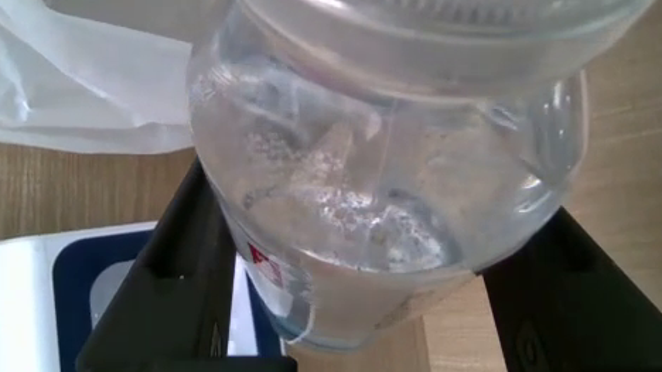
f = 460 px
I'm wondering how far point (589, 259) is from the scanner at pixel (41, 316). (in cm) 16.3
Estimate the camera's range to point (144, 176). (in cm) 24.7
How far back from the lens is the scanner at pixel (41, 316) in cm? 15.5
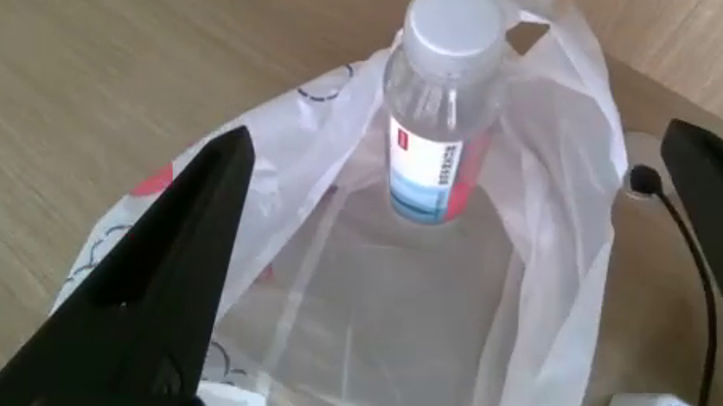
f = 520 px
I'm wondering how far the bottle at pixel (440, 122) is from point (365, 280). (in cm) 14.6
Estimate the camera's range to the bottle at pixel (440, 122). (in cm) 23.1
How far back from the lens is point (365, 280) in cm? 34.4
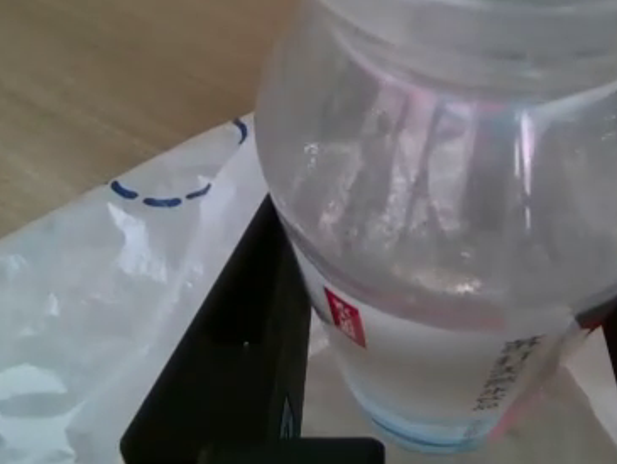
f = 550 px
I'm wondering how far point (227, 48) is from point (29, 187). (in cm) 11.5
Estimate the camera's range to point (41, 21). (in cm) 32.7
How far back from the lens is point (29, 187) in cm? 27.1
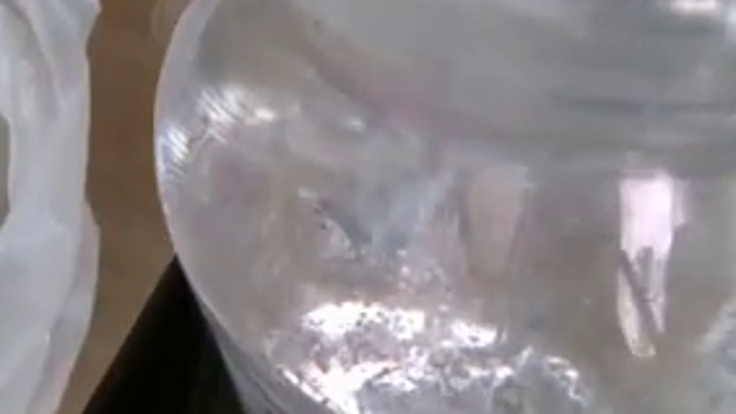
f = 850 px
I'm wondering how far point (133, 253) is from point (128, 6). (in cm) 15.1
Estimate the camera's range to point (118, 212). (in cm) 42.4
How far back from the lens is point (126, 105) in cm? 45.4
